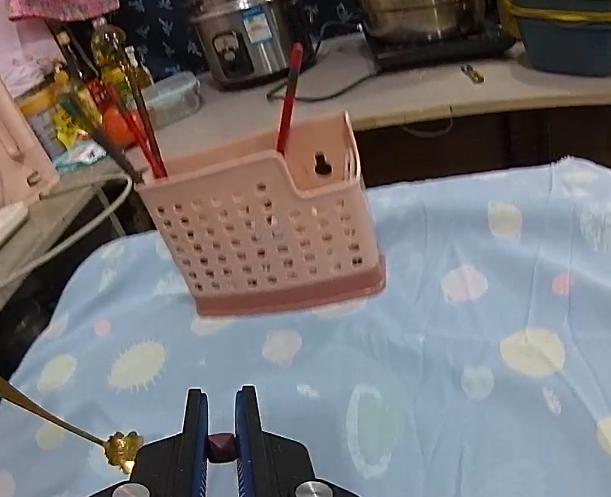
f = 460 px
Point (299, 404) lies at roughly 32.7 cm from the camera.
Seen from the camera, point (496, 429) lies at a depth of 26.6 cm.
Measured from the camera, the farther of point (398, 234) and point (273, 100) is point (273, 100).
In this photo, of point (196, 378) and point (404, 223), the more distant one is point (404, 223).
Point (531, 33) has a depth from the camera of 65.4 cm.
